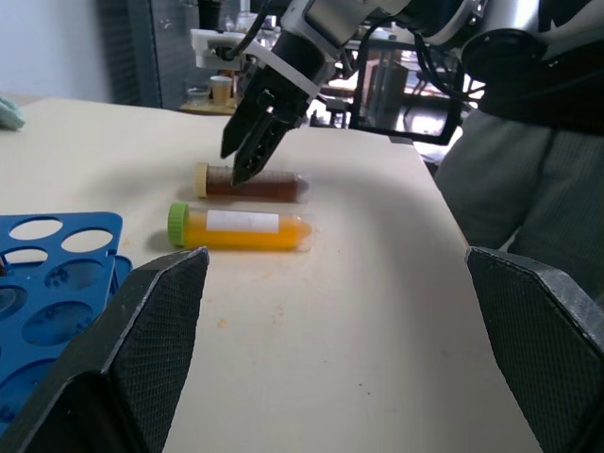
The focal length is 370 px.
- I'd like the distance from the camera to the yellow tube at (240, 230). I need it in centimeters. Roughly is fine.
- Maybe 29 centimeters.
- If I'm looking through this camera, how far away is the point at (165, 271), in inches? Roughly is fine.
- The point at (165, 271) sits about 3 inches away.
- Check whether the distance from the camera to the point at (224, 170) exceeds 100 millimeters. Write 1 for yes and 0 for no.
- 1
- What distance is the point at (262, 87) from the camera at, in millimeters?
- Close to 319 millimeters.
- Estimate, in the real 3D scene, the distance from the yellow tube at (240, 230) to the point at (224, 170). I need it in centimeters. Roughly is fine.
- It comes to 9 centimeters.
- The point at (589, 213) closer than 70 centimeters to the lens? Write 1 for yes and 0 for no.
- 1
